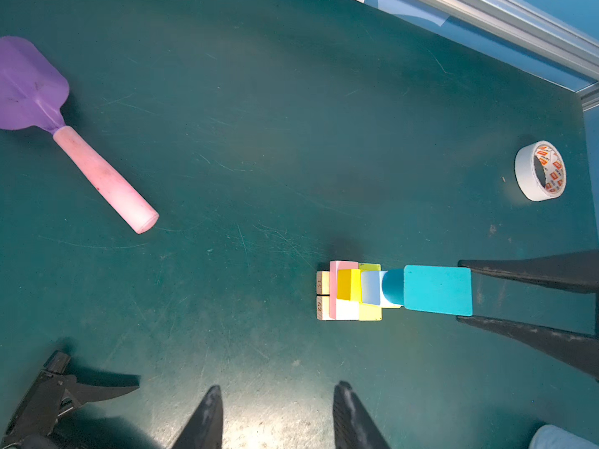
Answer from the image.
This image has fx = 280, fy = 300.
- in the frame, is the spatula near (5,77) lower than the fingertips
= no
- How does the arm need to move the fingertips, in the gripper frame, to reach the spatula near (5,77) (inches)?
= left: 8.8, then up: 3.8, then forward: 8.2
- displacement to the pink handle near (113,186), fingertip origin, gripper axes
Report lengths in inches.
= left: 5.6, then up: 0.6, then forward: 7.0
